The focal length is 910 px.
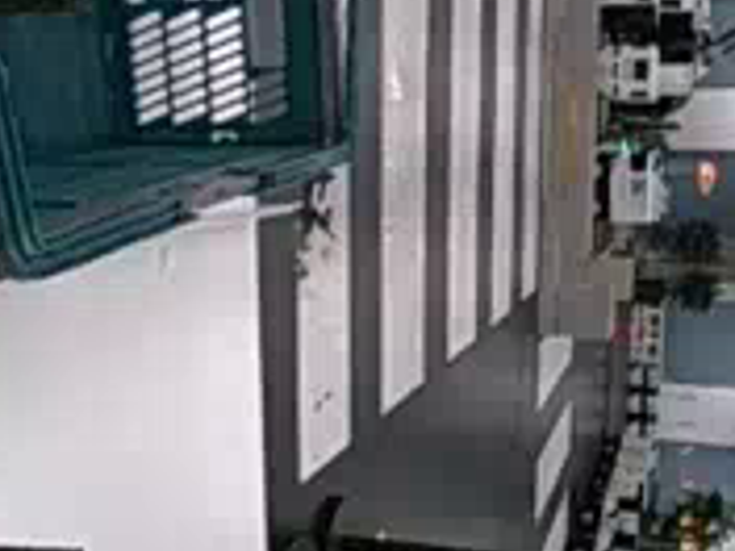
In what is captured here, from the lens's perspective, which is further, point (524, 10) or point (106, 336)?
point (524, 10)

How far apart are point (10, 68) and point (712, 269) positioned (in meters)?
13.601

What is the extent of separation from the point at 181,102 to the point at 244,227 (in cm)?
19.6

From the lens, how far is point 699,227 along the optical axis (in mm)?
13028

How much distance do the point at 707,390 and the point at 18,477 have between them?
13.840 meters

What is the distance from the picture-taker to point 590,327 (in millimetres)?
6751

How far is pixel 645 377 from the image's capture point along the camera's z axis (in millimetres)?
13541

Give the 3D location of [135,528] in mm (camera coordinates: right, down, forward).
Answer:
(-155, 170, 620)

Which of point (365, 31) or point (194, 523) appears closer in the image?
point (194, 523)

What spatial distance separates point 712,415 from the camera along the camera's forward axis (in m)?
13.202

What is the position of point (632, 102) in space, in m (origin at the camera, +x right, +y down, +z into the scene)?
(2.915, -1.904, 9.763)

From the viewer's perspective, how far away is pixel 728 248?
42.481ft

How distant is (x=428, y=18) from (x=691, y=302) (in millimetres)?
10580

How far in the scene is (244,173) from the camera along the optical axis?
427 mm

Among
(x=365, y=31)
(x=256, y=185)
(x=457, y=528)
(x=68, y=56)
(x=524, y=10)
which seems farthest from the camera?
(x=524, y=10)

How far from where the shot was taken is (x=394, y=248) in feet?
11.473

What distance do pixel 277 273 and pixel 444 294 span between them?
1744 millimetres

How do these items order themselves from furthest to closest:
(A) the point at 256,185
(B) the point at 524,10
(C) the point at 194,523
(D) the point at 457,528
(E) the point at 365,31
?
1. (B) the point at 524,10
2. (D) the point at 457,528
3. (E) the point at 365,31
4. (C) the point at 194,523
5. (A) the point at 256,185

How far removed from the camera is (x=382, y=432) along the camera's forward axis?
3.471 meters

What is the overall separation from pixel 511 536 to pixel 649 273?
816.3cm

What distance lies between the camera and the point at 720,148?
12909 millimetres

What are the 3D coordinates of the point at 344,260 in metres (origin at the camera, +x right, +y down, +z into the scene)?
(-0.070, -0.049, 3.004)

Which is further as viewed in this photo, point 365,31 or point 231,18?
point 365,31
